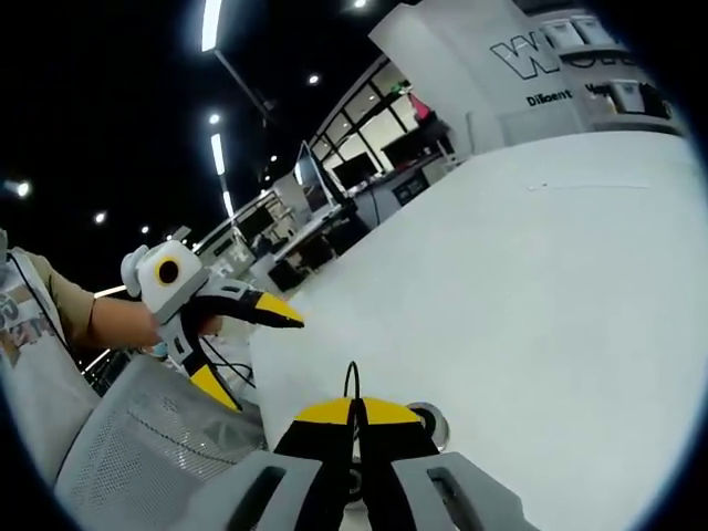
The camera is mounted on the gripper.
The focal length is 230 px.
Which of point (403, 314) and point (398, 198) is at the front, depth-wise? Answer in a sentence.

Of point (403, 314) and point (398, 198), the camera is closer to point (403, 314).

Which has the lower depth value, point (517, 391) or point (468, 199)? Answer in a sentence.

Depth-wise, of point (517, 391) and point (468, 199), the nearer is point (517, 391).

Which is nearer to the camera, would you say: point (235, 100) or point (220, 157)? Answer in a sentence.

Of point (235, 100) and point (220, 157), the shallower in depth is point (235, 100).

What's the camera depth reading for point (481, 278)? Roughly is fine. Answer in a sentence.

The camera sees point (481, 278) at a depth of 9in.

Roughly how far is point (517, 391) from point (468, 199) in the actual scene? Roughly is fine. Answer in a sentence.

The Euclidean distance from point (517, 391) to point (468, 199) measures 18in.

